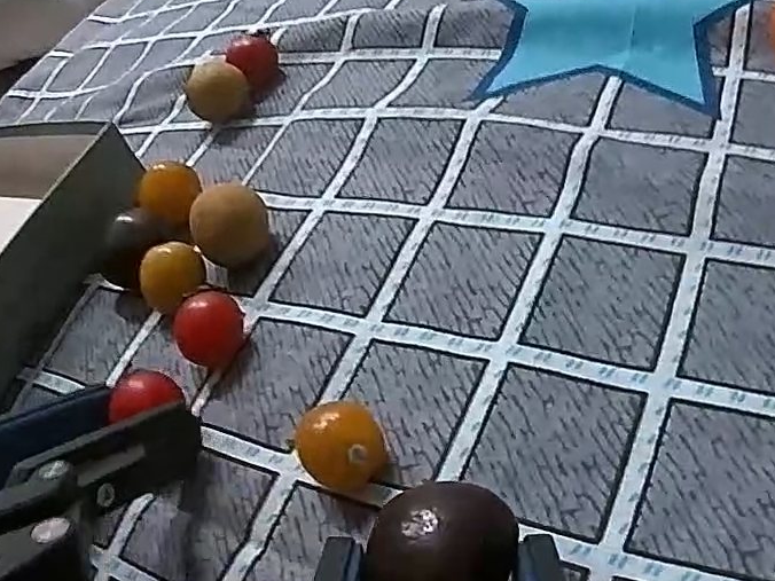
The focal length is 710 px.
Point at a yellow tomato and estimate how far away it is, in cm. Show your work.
Position in the image: (341, 447)
Opposite edges: (320, 404), (361, 487)
Size in pixels = √((361 - 320)² + (487 - 404)²) = 93 px
Real size ≈ 2.1 cm
Distance from the camera = focal length × real size / size in pixels = 710 × 2.1 / 93 = 16.0 cm
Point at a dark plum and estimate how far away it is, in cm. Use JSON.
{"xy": [440, 560], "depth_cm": 11.2}
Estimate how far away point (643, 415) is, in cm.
15.1
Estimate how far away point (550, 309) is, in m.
0.17
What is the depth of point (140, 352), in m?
0.21
